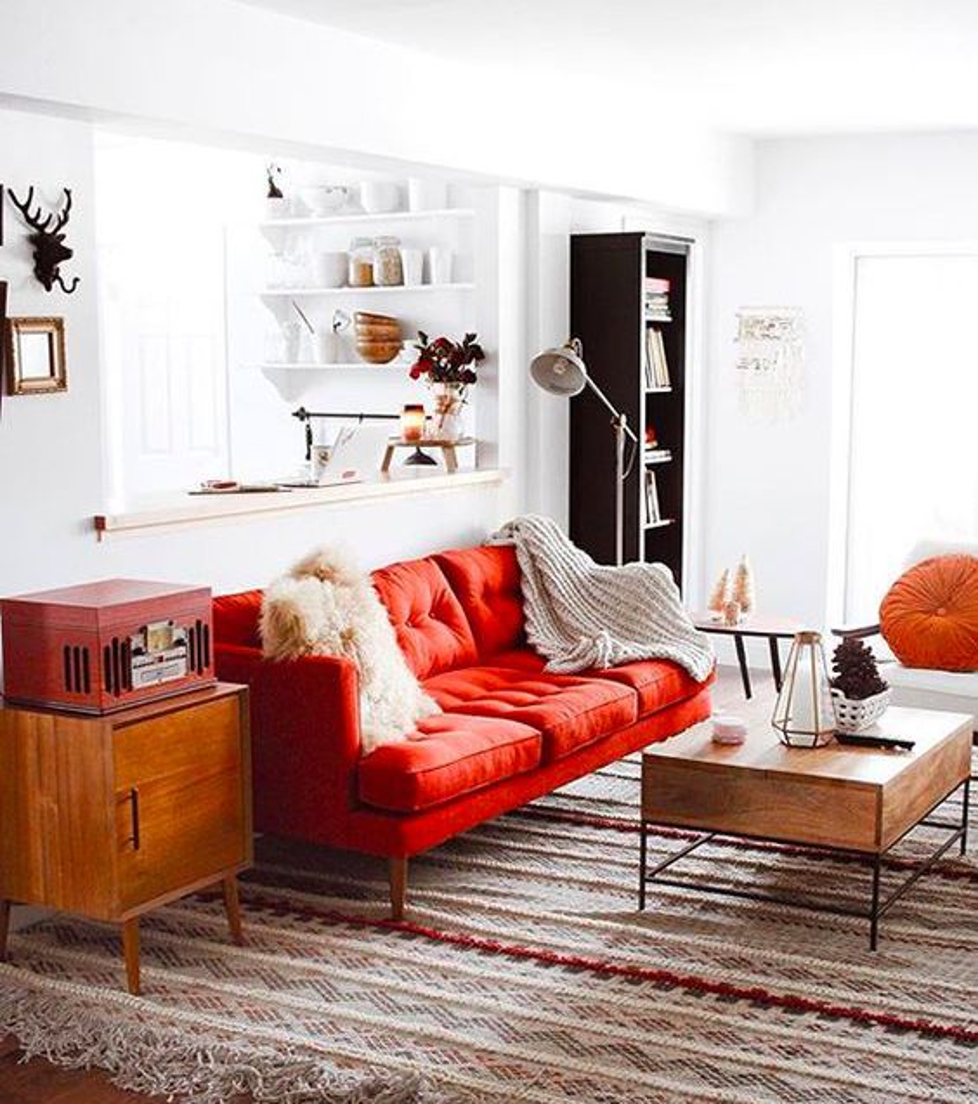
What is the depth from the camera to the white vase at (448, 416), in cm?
616.8
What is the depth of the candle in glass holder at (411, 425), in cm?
608.6
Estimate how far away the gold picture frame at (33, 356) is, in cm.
418.4
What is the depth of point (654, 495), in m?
7.06
